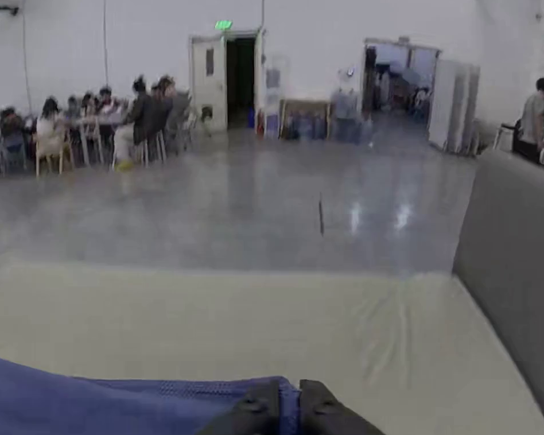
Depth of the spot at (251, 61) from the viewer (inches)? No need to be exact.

It's roughly 260 inches from the lens.

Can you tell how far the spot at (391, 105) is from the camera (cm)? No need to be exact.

Roughly 711 centimetres from the viewpoint.

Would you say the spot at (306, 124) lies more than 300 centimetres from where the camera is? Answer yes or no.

yes

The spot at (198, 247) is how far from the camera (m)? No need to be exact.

Around 2.40 metres.

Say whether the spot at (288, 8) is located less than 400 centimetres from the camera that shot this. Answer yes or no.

no

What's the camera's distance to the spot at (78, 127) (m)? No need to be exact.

The camera is 4.87 metres from the spot at (78, 127).

